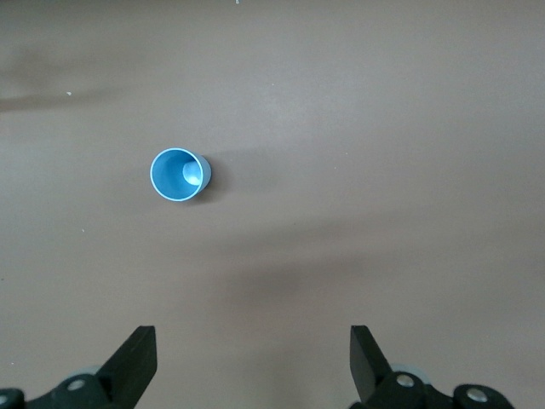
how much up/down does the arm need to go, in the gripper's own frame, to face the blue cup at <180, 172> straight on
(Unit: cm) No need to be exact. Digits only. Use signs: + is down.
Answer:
-9
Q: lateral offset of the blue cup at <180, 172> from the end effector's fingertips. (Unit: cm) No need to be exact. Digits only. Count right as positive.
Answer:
-15
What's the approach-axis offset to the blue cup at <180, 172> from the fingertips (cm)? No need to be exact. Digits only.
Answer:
41
